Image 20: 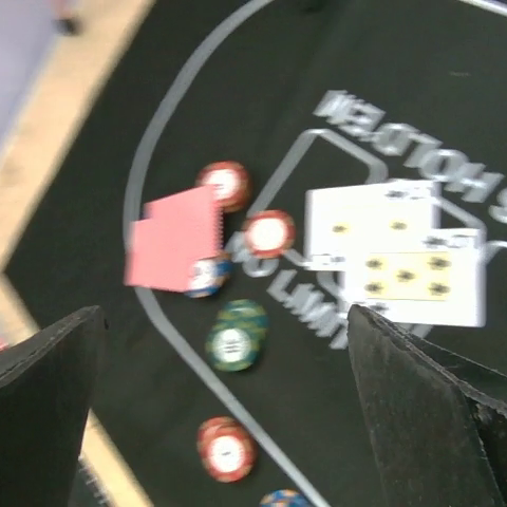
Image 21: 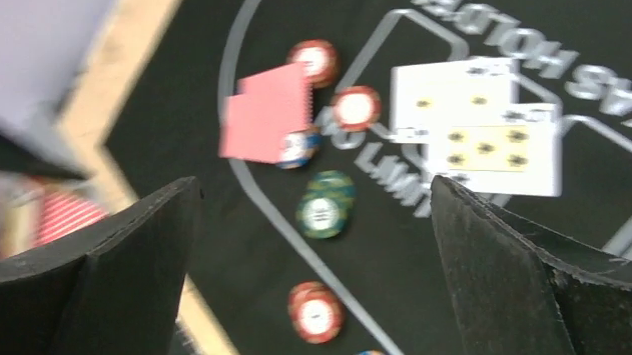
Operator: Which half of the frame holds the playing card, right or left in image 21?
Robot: right
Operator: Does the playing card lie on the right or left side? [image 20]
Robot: right
